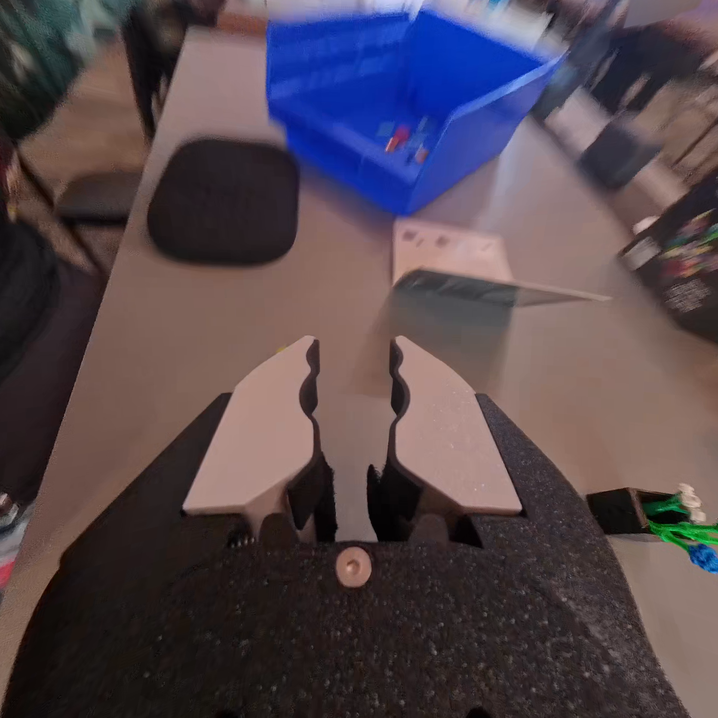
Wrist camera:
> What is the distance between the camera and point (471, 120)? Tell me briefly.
It's 275 mm away.
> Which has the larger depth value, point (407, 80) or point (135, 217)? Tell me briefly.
My answer is point (407, 80).
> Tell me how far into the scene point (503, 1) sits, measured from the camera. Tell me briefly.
I'd say 590 mm.
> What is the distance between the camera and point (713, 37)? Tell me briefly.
I'd say 1179 mm.
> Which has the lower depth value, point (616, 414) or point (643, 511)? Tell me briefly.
point (643, 511)
